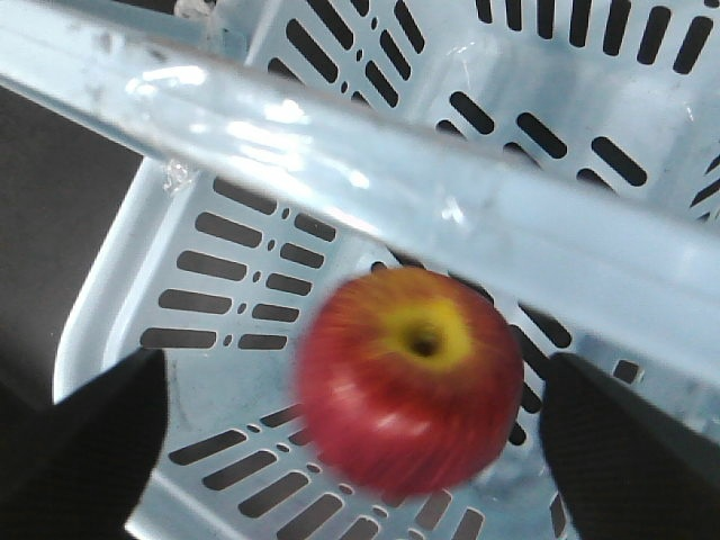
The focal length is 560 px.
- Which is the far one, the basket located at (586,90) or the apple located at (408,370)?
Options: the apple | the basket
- the basket
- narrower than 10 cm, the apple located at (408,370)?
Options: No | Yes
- Yes
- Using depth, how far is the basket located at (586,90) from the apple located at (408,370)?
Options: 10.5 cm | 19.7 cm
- 19.7 cm
